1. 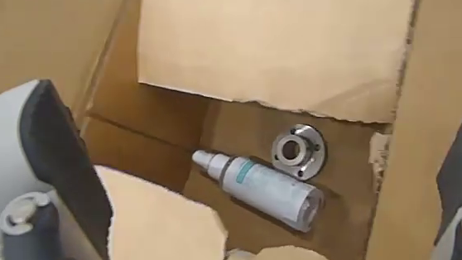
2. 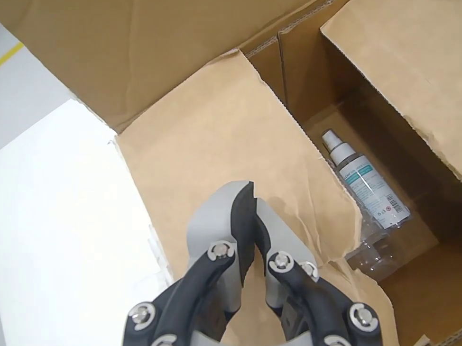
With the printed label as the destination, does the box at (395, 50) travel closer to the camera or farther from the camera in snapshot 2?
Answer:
Farther
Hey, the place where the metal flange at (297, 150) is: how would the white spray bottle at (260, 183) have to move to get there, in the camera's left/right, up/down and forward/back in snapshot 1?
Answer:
3.6 cm to the right, 2.7 cm up, 2.0 cm forward
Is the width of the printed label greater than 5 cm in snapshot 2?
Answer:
No
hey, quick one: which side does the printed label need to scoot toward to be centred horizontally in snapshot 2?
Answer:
Left
